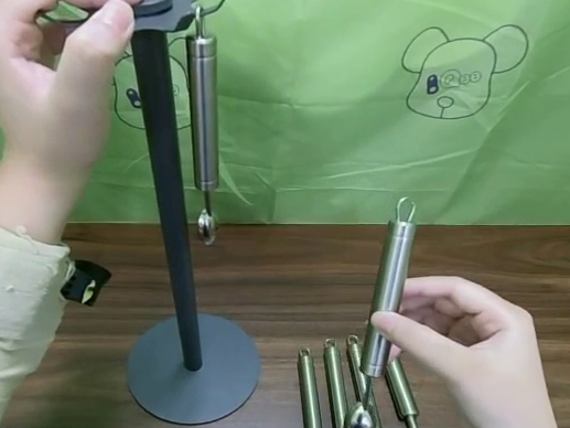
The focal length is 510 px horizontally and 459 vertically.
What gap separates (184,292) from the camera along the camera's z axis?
0.426 meters

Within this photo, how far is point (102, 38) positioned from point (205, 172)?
0.128 meters

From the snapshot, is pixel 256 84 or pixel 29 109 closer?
pixel 29 109

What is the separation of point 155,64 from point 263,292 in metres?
0.396

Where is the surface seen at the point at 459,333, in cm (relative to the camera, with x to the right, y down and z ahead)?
(10.7, 8.2, 32.4)

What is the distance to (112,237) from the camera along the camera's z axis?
26.27 inches

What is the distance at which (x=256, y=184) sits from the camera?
63.6 centimetres

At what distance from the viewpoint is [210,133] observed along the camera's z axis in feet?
0.955

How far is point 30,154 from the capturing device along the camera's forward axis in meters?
0.231

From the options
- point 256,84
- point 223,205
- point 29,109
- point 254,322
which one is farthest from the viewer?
point 223,205

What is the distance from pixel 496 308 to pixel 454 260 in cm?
39.9

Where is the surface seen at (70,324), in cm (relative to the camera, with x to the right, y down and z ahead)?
(-23.8, 13.5, 54.2)

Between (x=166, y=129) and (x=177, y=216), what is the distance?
7.7cm

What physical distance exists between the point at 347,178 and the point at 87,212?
34.4 cm

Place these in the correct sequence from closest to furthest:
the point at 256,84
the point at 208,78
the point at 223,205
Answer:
the point at 208,78, the point at 256,84, the point at 223,205

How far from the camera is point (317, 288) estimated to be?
62.7cm

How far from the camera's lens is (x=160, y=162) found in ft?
1.021

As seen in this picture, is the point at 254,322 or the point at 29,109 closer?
the point at 29,109

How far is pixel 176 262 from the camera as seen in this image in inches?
15.36

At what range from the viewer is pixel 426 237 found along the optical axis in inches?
27.82

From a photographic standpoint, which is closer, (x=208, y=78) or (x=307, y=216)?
(x=208, y=78)

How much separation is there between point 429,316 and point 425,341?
0.186 feet

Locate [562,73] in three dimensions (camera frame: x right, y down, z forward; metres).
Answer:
(0.284, -0.160, 0.568)
